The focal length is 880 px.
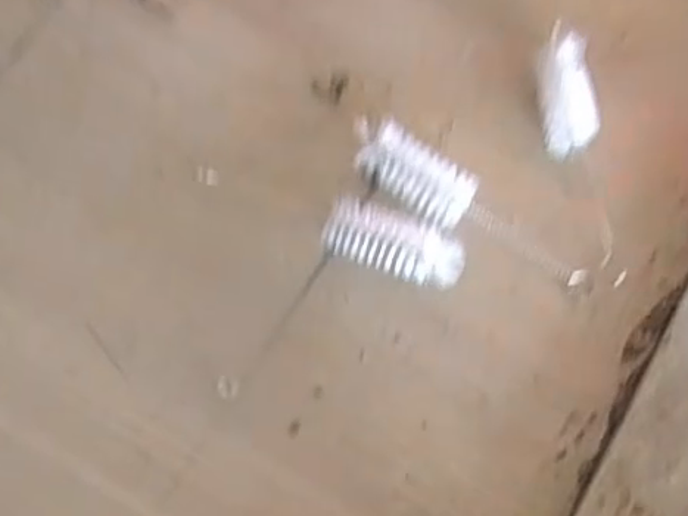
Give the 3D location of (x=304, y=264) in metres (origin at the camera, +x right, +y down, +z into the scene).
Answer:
(-0.014, 0.003, 0.335)

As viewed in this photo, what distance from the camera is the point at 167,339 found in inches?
12.71

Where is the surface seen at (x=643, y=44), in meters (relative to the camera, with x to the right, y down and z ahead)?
(0.126, -0.089, 0.374)

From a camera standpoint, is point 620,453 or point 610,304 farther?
point 610,304

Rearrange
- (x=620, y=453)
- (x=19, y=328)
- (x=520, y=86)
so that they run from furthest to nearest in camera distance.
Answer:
(x=520, y=86) > (x=19, y=328) > (x=620, y=453)

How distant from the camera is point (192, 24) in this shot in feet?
1.247

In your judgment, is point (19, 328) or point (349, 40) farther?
point (349, 40)

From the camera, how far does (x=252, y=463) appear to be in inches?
12.00

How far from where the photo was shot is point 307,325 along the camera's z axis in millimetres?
326

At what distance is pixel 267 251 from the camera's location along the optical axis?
13.30 inches

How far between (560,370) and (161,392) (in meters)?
0.144

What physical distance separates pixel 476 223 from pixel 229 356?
0.106m

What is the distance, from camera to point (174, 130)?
361mm

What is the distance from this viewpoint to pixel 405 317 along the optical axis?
32.6cm

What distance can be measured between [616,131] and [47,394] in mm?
239

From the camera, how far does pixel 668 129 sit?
35.8cm

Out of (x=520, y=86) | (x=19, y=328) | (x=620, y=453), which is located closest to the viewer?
(x=620, y=453)

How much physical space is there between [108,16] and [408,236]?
16.5cm

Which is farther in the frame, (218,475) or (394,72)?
(394,72)

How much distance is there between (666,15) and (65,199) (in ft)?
0.852

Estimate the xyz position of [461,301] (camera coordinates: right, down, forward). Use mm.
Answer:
(44, 17, 327)

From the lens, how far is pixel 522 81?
365 millimetres

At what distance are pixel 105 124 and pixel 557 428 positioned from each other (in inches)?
8.39
